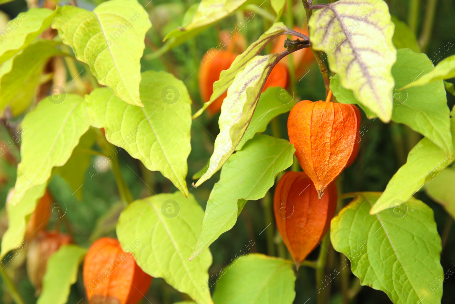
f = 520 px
How much is the width of the orange physalis husk at (324,138)? No need to be exact. Don't use digits. Four centimetres
How much length does the green leaf at (239,109) have? No need to be exact. Don't use digits. Eight centimetres
How much distance lies between the green leaf at (239,109) and the orange physalis husk at (324,138), point to point? No need to be exact. Don't use digits. Five centimetres
